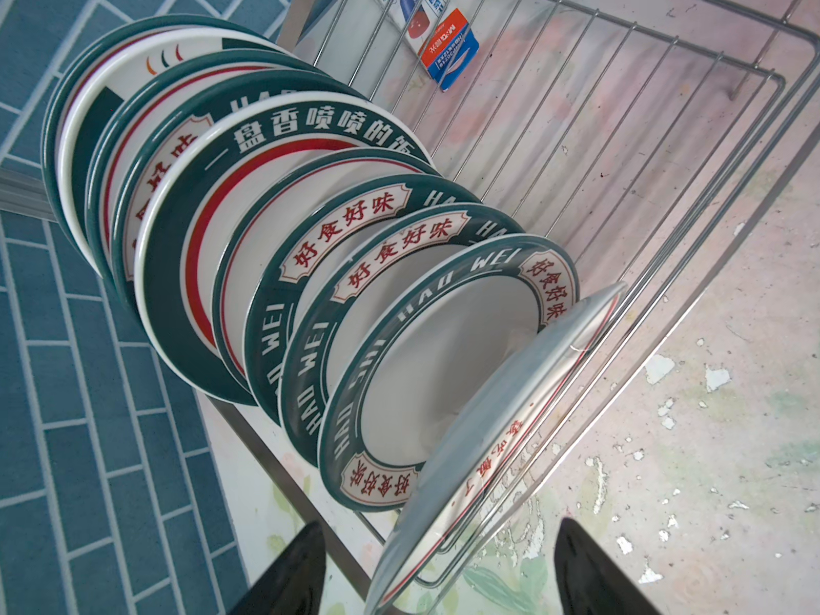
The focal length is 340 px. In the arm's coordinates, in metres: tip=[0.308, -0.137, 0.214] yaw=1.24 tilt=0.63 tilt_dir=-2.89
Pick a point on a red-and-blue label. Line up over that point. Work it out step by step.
Red-and-blue label: pixel (449, 49)
Where the gripper would land: (471, 487)
Gap right in the image ≈ -0.059 m
Gap up in the image ≈ 0.299 m
Image right, in the arm's axes = (cos(yaw), sin(yaw)) = (cos(1.24), sin(1.24)) = (0.325, 0.946)
Image up, in the arm's axes = (-sin(yaw), cos(yaw)) = (-0.946, 0.325)
Move = gap right × image right + gap up × image up = -0.059 × (0.325, 0.946) + 0.299 × (-0.946, 0.325) = (-0.302, 0.041) m
Target = tip + move = (0.308, -0.137) + (-0.302, 0.041) = (0.006, -0.096) m
Length of the move = √((-0.302)² + 0.041²) = 0.305 m
Already lined up (within 0.02 m)? 0.305 ≥ 0.02, so no
